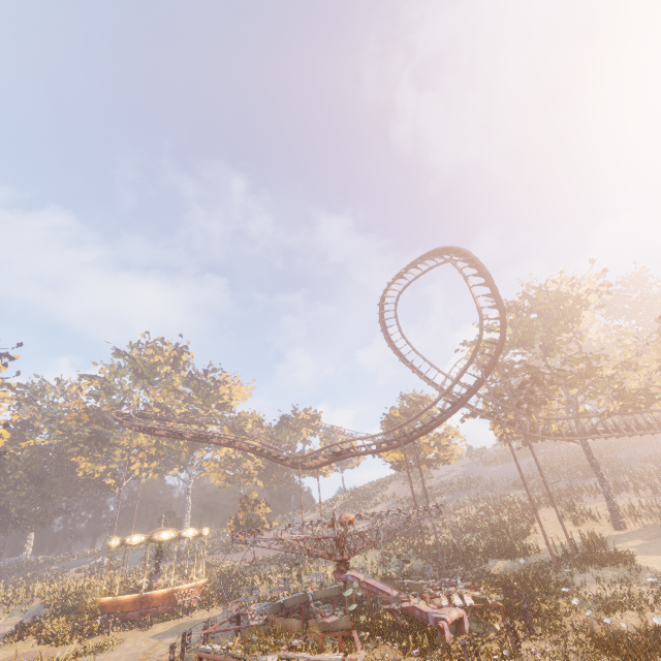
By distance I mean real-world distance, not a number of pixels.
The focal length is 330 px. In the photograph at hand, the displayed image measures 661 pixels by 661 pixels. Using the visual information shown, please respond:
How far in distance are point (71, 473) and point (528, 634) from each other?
8626 centimetres

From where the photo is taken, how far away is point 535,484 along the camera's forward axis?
41719mm

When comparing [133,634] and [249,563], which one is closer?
[133,634]

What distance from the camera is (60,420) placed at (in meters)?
68.5

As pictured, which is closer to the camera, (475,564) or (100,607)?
(475,564)

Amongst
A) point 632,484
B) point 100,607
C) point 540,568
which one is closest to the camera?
point 540,568

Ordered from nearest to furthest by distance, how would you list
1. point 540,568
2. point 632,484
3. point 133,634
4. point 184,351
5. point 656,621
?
point 656,621 < point 540,568 < point 133,634 < point 632,484 < point 184,351

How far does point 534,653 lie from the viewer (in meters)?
9.27

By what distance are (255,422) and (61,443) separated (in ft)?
114

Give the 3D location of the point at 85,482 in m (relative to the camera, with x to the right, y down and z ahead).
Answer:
(-49.17, 30.54, 66.25)

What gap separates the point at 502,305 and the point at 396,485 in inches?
2204

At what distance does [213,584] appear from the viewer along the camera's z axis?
105 feet

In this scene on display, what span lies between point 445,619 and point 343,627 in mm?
3465

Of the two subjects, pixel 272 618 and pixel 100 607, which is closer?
pixel 272 618

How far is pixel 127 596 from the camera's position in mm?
23609

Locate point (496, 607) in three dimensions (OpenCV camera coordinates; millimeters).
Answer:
(6881, 11511, 13719)

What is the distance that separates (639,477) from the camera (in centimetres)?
3406

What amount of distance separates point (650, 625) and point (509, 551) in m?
14.0

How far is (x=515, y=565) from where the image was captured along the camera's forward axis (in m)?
19.8

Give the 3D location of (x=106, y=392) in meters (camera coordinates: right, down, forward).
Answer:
(-44.74, 12.50, 66.12)

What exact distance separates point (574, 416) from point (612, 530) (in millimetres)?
8297

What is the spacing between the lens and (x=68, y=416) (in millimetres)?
53188

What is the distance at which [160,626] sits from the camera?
777 inches
